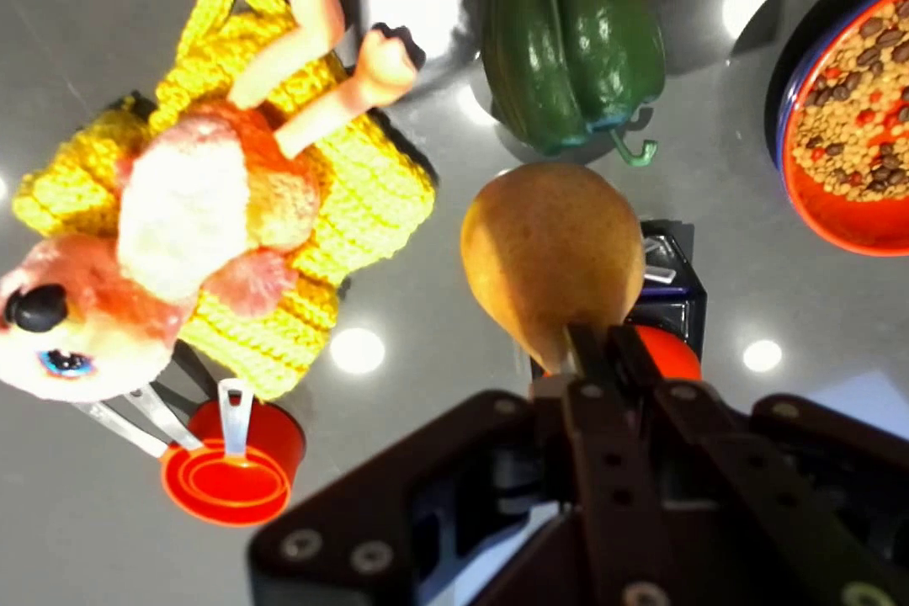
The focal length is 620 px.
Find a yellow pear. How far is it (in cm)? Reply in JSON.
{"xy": [550, 241], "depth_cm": 18.1}
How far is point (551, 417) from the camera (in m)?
0.126
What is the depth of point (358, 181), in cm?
33.7
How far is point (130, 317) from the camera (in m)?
0.278
